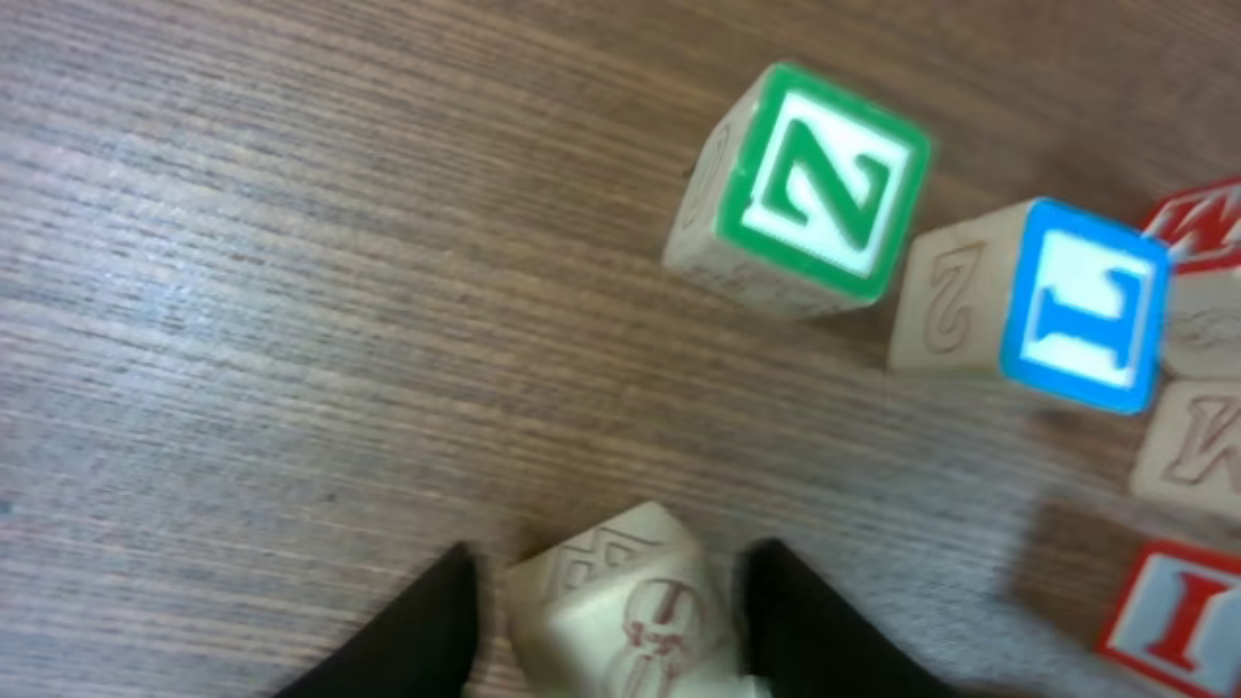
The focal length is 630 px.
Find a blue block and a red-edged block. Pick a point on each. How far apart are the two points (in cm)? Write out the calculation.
Blue block: pixel (1082, 328), depth ≈ 10.5 cm
Red-edged block: pixel (1174, 631), depth ≈ 12.5 cm
Offset across the image ≈ 6.8 cm
Depth offset = 12.5 − 10.5 = 2.0 cm
Straight-line distance = √(offset across the image² + depth offset²) = √(6.8² + 2.0²) = 7.1 cm
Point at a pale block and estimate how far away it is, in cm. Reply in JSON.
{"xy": [1187, 474], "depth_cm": 13.0}
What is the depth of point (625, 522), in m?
0.101
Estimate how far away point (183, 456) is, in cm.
10.9
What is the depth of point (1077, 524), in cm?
14.0
